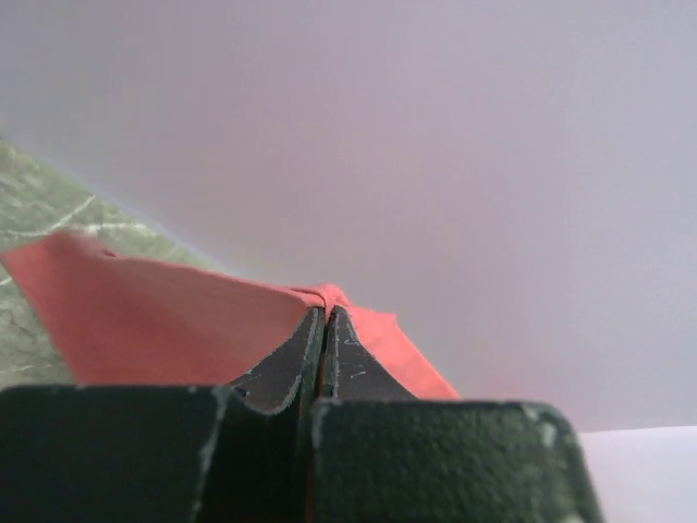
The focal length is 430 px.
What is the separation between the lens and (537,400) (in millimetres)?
833

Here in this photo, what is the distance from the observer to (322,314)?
0.439 feet

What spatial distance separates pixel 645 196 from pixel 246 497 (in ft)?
1.573

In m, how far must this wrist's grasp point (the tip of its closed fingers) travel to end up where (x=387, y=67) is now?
0.271

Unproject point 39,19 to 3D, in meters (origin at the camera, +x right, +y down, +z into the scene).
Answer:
(-0.265, -0.211, 0.364)

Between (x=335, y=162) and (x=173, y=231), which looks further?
(x=173, y=231)

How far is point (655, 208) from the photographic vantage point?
1.373ft

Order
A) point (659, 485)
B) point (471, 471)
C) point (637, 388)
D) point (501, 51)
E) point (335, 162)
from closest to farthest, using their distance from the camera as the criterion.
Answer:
point (471, 471) → point (501, 51) → point (335, 162) → point (637, 388) → point (659, 485)

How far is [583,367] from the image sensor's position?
0.699 m

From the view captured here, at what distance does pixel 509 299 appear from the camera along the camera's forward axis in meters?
0.578

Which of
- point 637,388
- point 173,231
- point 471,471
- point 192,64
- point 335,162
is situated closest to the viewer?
point 471,471

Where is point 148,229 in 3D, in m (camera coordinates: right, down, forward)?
(-0.263, -0.046, 0.564)

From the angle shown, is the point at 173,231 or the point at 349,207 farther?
the point at 173,231

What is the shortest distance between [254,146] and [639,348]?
614mm

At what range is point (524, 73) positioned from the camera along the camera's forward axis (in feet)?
1.096

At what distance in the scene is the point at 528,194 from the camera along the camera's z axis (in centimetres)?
43.0

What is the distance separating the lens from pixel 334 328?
0.118 meters

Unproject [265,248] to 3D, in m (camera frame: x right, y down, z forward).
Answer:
(-0.110, -0.020, 0.574)

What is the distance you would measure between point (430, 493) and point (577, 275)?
560 mm

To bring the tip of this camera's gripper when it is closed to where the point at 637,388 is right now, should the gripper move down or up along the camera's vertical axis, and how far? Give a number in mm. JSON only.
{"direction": "down", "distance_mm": 197}

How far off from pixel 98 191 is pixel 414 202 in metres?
0.389

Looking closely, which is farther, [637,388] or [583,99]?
[637,388]

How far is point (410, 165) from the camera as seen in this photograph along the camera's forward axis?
0.424 m

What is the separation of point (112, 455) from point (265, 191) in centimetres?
47.3

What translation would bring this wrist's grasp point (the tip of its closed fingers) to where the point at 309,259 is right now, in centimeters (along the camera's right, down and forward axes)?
(-4.4, -2.4, 42.9)

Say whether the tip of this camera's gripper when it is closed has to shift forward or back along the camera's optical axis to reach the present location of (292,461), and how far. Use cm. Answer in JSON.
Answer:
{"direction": "back", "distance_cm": 9.3}

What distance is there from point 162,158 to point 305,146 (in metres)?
0.169
